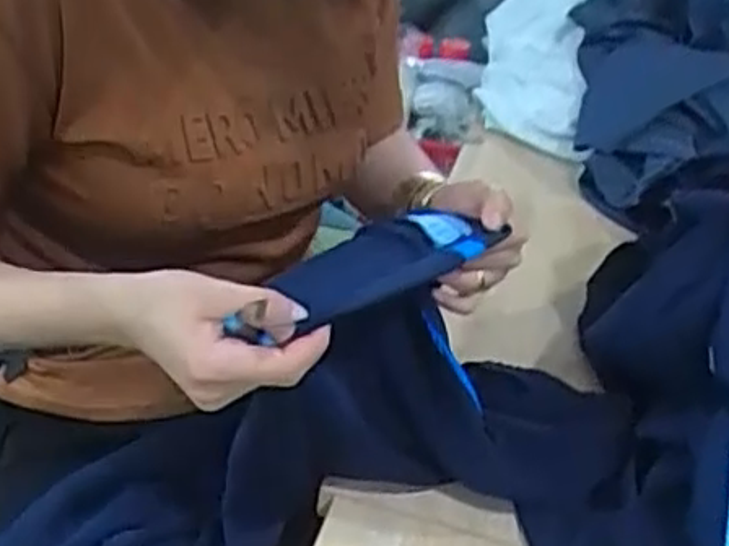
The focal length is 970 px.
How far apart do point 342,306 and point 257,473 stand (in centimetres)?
20.6

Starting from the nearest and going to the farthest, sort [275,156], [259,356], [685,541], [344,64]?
[259,356] < [685,541] < [275,156] < [344,64]

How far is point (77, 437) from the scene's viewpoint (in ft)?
2.461

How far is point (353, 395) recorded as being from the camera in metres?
0.687

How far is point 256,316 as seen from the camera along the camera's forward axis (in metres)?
0.484

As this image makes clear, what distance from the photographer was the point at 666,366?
681mm

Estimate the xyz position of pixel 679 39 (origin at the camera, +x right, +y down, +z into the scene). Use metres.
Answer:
(0.359, -0.268, 1.156)

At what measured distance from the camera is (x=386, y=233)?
648 mm

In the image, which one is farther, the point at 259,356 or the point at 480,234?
the point at 480,234

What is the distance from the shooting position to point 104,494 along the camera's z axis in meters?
0.722

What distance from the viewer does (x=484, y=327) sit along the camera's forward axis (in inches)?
36.29

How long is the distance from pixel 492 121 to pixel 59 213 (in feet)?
2.212

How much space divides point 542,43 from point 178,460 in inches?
30.82

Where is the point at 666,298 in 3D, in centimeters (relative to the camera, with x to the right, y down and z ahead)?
(21.4, 1.8, 71.6)

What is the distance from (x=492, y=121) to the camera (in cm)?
121.2

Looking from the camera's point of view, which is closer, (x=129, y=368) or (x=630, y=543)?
(x=630, y=543)

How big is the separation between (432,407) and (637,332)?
158 mm

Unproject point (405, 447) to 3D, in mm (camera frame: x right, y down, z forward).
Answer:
(29, 125, 699)

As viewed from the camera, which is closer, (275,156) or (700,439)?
(700,439)

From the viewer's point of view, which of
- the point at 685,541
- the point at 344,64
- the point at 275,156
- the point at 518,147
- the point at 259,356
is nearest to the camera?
the point at 259,356

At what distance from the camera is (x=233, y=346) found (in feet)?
1.605

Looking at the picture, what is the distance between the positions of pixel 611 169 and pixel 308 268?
0.655m

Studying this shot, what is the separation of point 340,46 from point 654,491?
0.402m
